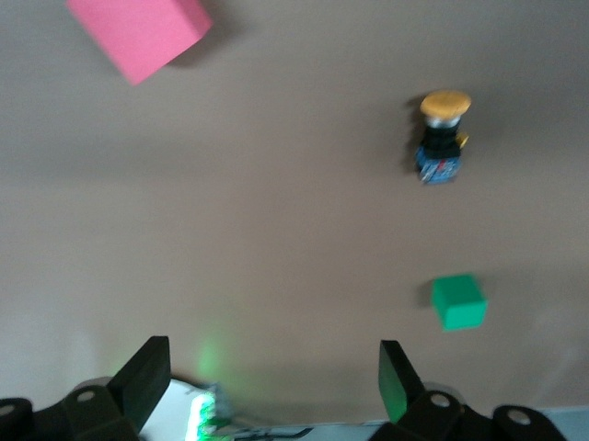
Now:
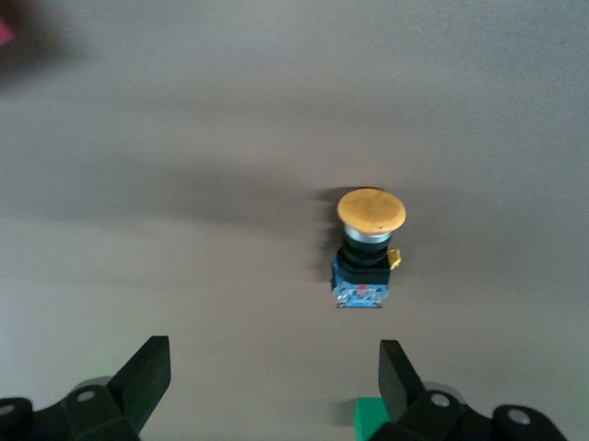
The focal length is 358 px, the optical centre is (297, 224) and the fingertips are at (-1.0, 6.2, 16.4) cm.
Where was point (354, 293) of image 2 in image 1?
[436, 171]
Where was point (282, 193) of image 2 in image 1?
[381, 106]
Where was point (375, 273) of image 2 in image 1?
[449, 152]
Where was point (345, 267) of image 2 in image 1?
[428, 151]
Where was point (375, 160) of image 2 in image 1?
[444, 68]
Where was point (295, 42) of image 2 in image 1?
out of view
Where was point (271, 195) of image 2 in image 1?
[373, 109]
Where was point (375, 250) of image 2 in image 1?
[451, 132]
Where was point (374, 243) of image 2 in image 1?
[448, 127]
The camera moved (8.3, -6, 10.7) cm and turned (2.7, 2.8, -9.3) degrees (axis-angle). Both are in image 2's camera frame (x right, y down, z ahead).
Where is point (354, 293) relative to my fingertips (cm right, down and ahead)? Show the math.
Match in image 1: (436, 171)
Lens distortion: small
Without the rotation = (436, 171) rotated by (-2.7, -2.8, 9.3) degrees = (421, 210)
Shift in y = 210 - 293 = -83 px
Pixels from centre = 210 - 224 = -14 px
Depth = (focal length · move down - pixels from centre · move ahead) / shift = (358 · (-6) - (-14) · 10.7) / (-83) = (-2148 - (-149.8)) / (-83) = -1998.2 / (-83) = 24.1 cm
Right of the camera = (x - centre x) · depth / focal length = (354 - 297) · 24.1 / 358 = 3.8 cm
Down from the camera = (y - centre y) · depth / focal length = (293 - 224) · 24.1 / 358 = 4.6 cm
From the fingertips = (right, down, depth) - fingertips = (3.8, 4.6, 24.1) - (-1.0, 6.2, 16.4) = (4.8, -1.6, 7.7) cm
Between the fingers? no
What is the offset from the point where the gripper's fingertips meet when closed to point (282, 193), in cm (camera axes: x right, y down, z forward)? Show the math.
Match in image 1: (381, 106)
Lens distortion: small
Without the rotation = (381, 106) rotated by (-2.7, -2.8, 9.3) degrees = (378, 139)
Shift in x = 378 - 282 = 96 px
Pixels from centre = 378 - 297 = 81 px
Depth = (focal length · move right - pixels from centre · move ahead) / shift = (358 · 8.3 - 81 · 10.7) / 96 = (2971.4 - 866.7) / 96 = 2104.7 / 96 = 21.9 cm
Right of the camera = (x - centre x) · depth / focal length = (282 - 297) · 21.9 / 358 = -0.9 cm
Down from the camera = (y - centre y) · depth / focal length = (193 - 224) · 21.9 / 358 = -1.9 cm
From the fingertips = (right, down, depth) - fingertips = (-0.9, -1.9, 21.9) - (-1.0, 6.2, 16.4) = (0.1, -8.1, 5.5) cm
Between the fingers? no
